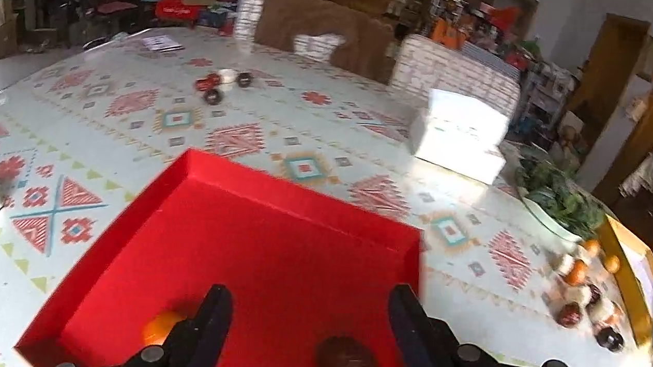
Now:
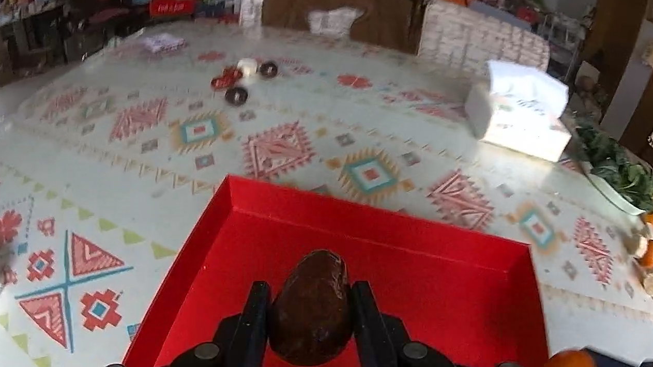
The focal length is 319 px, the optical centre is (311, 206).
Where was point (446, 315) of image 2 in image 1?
[339, 274]
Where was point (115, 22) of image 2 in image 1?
[121, 15]
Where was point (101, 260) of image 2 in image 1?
[84, 198]
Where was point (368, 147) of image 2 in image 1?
[309, 149]
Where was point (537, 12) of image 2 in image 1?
[528, 59]
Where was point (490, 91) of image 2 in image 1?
[429, 114]
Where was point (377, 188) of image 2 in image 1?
[306, 178]
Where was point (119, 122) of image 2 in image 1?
[116, 103]
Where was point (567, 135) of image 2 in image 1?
[502, 160]
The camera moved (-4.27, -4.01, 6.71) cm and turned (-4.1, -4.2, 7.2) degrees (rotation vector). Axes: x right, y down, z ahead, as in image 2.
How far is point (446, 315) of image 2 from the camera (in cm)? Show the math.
In image 1: (339, 274)
Lens distortion: too large to triangulate
Depth by eye ≈ 19.0 cm
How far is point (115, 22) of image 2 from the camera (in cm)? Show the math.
In image 1: (121, 15)
Lens distortion: too large to triangulate
Depth by eye ≈ 224.2 cm
